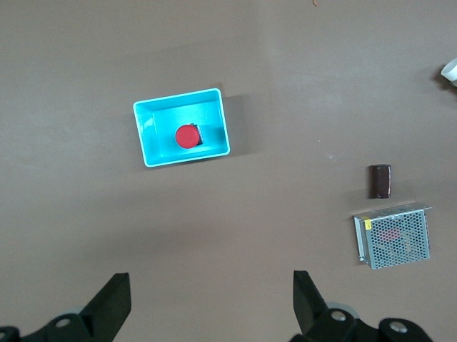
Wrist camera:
For my lab report, what is the width of the red button? Report lengths in centimeters. Return JSON.
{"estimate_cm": 3.9}
What depth does the camera see the red button at? Report lengths in centimeters. Return JSON.
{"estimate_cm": 44.5}
